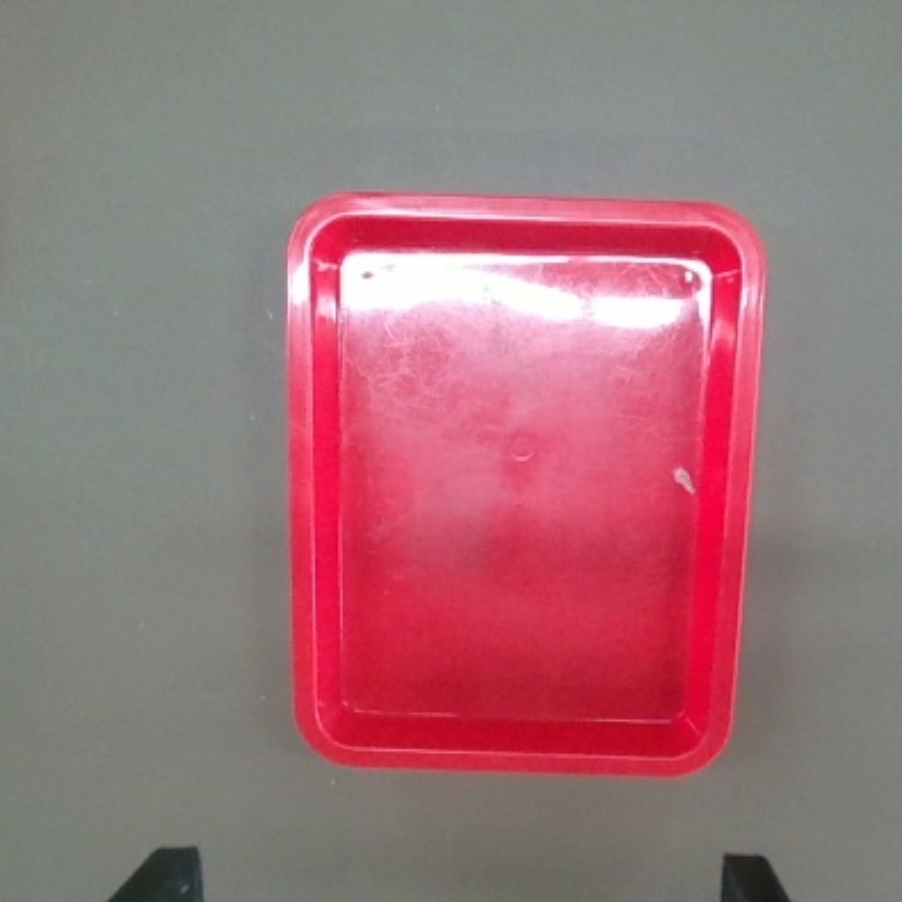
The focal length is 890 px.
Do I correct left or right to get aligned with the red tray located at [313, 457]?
To grasp the red tray, the jaws have to slide left.
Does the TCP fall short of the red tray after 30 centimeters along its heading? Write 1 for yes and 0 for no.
1
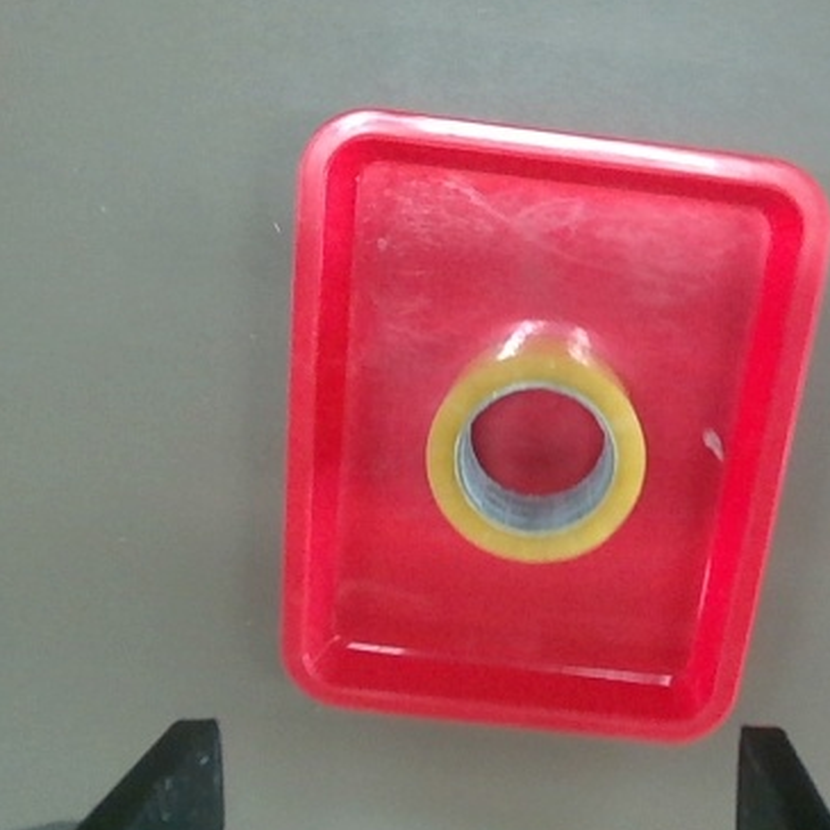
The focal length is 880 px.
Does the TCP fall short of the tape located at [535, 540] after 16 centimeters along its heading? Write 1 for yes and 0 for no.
1
